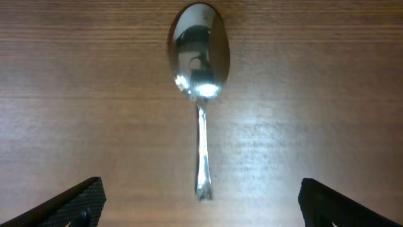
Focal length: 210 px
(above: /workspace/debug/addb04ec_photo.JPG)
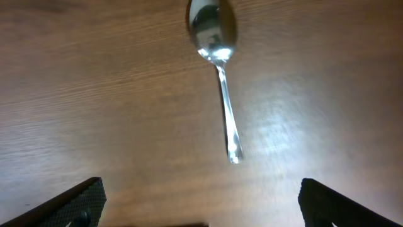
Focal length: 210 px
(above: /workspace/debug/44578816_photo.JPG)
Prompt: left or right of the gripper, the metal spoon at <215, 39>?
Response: right

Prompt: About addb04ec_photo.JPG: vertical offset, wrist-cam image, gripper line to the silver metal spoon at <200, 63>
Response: 4.3cm up

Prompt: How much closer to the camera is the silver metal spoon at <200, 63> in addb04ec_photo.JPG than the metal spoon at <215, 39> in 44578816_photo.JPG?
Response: 3.4cm

